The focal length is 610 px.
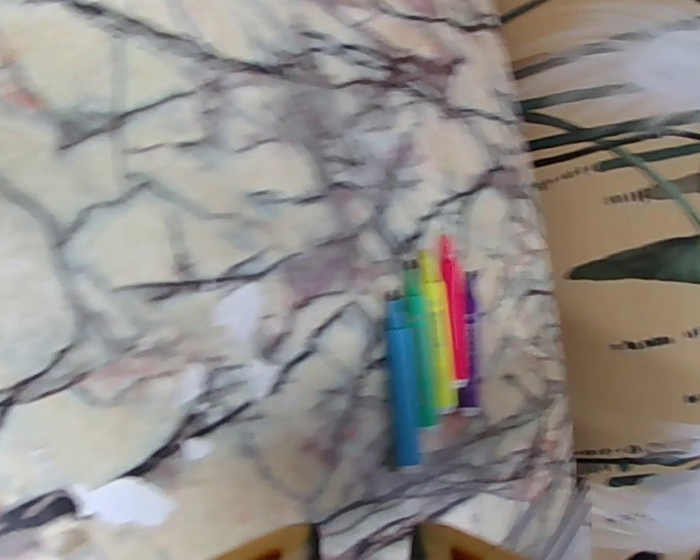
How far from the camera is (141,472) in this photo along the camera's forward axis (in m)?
0.24

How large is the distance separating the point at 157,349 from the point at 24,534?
103mm

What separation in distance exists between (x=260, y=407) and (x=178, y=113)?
15.3 cm

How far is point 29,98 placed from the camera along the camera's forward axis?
0.22 metres

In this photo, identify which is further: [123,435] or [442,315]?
[442,315]

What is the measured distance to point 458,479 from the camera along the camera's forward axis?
1.523 ft

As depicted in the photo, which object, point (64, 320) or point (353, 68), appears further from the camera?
point (353, 68)

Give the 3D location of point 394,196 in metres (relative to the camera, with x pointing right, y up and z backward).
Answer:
(0.032, 0.061, -0.442)

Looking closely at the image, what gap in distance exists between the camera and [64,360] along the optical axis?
0.22 metres

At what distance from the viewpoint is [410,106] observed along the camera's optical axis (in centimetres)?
48.2

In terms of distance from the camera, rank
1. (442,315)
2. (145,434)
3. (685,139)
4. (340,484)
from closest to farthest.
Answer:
(145,434) < (340,484) < (442,315) < (685,139)

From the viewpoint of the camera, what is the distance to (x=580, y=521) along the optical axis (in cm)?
73.2

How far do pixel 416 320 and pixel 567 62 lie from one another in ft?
1.65

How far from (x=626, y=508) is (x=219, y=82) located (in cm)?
76.5

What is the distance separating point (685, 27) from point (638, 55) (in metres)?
0.08

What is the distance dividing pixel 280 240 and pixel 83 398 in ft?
0.49

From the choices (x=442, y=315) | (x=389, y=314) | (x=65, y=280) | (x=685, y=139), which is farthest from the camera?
(x=685, y=139)

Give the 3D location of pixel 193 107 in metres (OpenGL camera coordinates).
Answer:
(-0.080, 0.087, -0.293)

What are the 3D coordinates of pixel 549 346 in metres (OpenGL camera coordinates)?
(0.234, -0.079, -0.685)

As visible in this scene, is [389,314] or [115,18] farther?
[389,314]

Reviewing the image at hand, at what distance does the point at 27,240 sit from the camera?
0.697 ft

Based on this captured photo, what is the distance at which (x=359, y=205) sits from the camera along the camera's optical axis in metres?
0.40

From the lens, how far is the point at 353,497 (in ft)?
1.16
